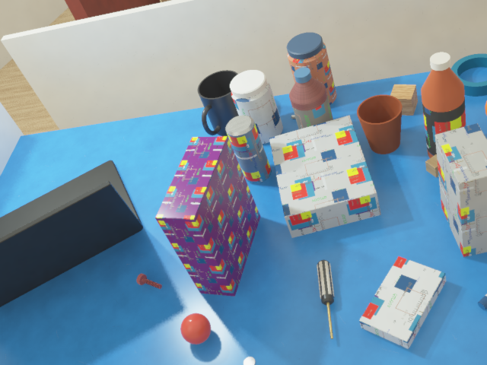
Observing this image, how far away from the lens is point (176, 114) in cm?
141.0

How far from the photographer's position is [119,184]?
1281 mm

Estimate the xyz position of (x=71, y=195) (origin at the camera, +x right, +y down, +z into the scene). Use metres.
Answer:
(-0.361, 0.026, 1.302)

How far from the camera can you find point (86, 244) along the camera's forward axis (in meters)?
1.12

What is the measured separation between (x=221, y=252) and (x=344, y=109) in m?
0.45

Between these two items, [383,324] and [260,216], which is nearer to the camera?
[383,324]

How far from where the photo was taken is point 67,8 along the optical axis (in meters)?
3.88

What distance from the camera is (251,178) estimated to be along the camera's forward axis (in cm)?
117.3

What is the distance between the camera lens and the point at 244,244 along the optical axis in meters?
1.06

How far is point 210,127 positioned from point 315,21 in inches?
13.45

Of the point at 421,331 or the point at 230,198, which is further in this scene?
the point at 230,198

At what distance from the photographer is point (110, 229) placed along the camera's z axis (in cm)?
111.8

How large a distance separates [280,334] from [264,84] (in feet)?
1.56

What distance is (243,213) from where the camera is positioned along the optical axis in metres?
1.05

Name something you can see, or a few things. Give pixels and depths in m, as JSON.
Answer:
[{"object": "can", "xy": [249, 149], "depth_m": 1.118}, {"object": "mug", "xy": [218, 106], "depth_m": 1.245}]

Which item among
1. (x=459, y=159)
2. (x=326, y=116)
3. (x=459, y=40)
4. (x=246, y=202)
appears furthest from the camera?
(x=459, y=40)

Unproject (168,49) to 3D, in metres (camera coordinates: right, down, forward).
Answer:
(-0.181, -0.320, 1.500)

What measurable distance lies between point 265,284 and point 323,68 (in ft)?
1.48
